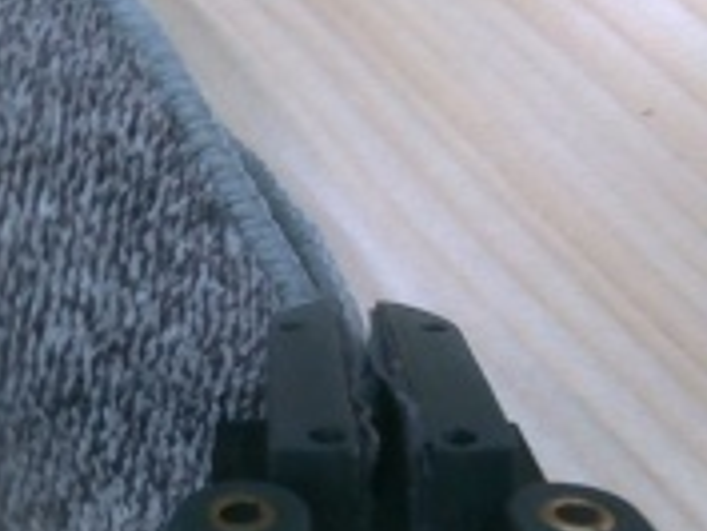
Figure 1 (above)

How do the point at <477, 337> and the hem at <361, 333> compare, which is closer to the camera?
The hem at <361, 333>.
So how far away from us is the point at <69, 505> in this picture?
~8.8 cm.
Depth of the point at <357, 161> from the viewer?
~14.0 cm.
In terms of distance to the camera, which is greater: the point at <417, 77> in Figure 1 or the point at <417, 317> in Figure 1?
The point at <417, 77> in Figure 1.
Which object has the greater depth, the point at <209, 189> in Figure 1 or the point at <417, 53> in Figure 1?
The point at <417, 53> in Figure 1.
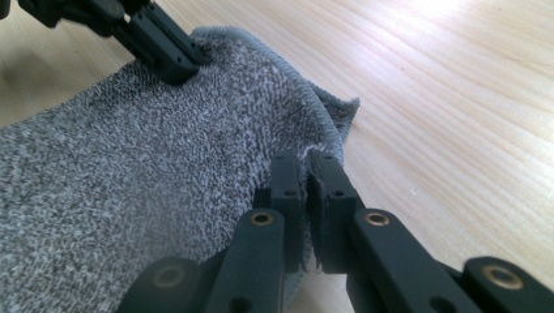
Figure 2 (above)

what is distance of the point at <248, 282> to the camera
~5.0 cm.
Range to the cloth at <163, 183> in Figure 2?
~11.8 cm.
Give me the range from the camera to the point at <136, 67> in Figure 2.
~17.0 cm.
